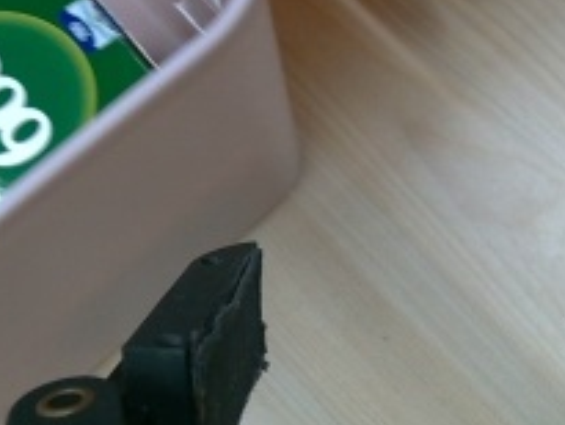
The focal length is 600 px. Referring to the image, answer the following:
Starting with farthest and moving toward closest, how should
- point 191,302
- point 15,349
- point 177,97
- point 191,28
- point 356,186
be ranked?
point 191,28
point 356,186
point 15,349
point 177,97
point 191,302

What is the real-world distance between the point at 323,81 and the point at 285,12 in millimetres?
34

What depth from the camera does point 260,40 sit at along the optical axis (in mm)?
122

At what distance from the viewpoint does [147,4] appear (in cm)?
25.4

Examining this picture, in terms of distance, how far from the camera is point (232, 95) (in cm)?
13.1

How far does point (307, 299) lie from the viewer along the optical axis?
0.223m

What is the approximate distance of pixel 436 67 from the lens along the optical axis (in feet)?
0.778

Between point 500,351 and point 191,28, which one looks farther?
point 191,28

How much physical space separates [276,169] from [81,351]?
0.081m

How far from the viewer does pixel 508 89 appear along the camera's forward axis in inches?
9.12

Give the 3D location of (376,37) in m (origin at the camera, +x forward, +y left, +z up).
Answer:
(0.243, -0.038, 0.070)

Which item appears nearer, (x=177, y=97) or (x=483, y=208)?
(x=177, y=97)

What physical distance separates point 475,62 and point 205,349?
0.199 m

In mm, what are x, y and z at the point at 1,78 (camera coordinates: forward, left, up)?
(166, 70, 34)

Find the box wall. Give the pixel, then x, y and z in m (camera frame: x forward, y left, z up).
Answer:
(92, 235), at (0.134, 0.039, -0.005)

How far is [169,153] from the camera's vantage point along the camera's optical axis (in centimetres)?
13.0

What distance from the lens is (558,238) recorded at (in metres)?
0.216

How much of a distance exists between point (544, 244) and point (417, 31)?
0.099m
